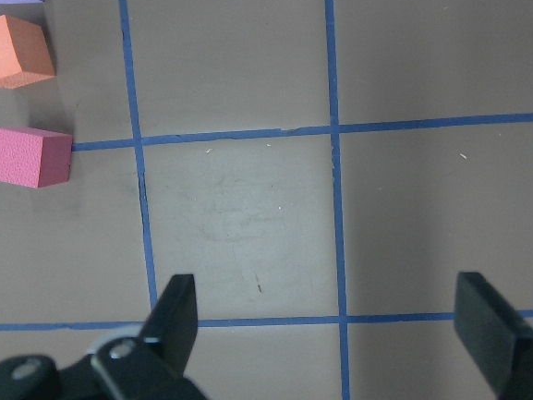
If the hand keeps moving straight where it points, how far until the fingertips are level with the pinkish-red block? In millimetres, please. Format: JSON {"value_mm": 316}
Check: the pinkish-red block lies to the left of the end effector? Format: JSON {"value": true}
